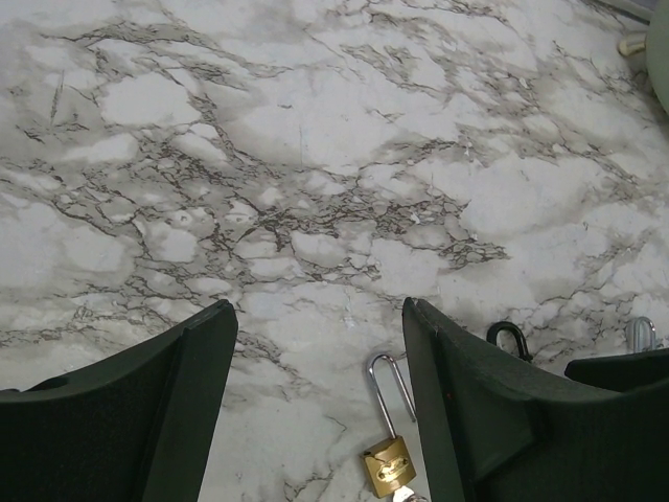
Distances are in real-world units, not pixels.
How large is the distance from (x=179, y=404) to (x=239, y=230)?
0.18 meters

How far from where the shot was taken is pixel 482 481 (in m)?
0.07

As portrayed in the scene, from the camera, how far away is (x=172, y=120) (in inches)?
10.49

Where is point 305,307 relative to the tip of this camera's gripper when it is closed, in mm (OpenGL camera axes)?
(-14, -15, -119)

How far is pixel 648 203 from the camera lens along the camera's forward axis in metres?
0.42

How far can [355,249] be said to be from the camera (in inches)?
11.45

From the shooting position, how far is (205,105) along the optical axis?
27.7cm

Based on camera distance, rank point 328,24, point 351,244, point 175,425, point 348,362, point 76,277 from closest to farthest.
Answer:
point 175,425, point 76,277, point 348,362, point 351,244, point 328,24

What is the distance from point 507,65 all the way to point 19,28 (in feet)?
1.28

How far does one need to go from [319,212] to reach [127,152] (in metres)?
0.13

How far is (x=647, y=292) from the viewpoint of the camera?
38.9 cm

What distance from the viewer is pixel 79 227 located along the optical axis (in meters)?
0.23

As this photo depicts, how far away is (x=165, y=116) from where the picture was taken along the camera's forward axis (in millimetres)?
266

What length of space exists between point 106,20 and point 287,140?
140 millimetres

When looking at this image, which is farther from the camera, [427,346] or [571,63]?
[571,63]

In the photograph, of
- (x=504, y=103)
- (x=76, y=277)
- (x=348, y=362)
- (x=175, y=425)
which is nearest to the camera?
(x=175, y=425)

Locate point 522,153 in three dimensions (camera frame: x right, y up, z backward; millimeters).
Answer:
(169, 95, -374)

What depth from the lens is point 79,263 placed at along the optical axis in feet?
0.75

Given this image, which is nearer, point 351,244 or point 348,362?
point 348,362

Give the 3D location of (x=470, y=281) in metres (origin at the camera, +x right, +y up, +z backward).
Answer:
(0.103, -0.020, -0.319)

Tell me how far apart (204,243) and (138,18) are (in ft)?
0.54

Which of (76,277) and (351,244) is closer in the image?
(76,277)

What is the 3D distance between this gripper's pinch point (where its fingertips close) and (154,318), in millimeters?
132

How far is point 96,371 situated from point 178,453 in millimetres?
28

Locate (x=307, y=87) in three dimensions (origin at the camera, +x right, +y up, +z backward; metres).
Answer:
(-0.023, 0.128, -0.309)

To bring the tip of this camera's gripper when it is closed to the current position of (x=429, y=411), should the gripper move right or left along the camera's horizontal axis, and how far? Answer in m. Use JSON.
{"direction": "right", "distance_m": 0.032}

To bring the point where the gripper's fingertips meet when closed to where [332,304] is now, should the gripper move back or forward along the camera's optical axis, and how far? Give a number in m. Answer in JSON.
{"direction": "forward", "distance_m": 0.126}
